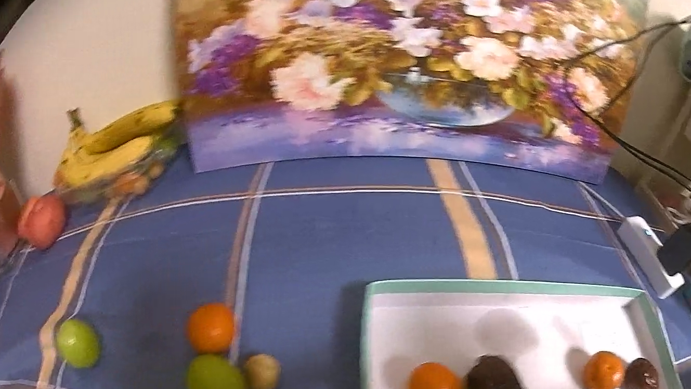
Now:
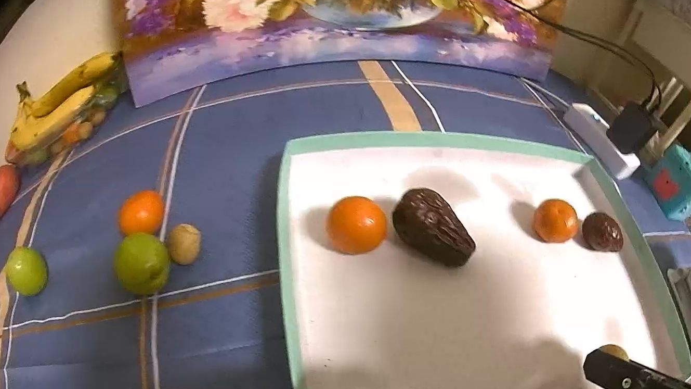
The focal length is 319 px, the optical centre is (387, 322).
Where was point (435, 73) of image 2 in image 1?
[502, 181]
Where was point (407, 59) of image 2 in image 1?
[476, 160]
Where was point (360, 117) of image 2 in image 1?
[433, 243]
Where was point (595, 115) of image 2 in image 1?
[647, 229]
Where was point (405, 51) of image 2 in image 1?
[475, 152]
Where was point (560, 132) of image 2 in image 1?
[615, 252]
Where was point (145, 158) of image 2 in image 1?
[209, 247]
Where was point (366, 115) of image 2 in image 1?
[439, 243]
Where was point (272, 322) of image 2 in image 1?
out of view
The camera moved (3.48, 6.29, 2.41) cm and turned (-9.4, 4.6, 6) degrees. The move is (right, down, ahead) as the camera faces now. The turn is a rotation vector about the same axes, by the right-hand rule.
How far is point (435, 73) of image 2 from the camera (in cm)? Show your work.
In image 1: (502, 181)
Lens distortion: too large to triangulate
Estimated depth ~ 30.3 cm
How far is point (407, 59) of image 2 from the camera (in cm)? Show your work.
In image 1: (476, 160)
Lens distortion: too large to triangulate
Estimated depth ~ 30.6 cm
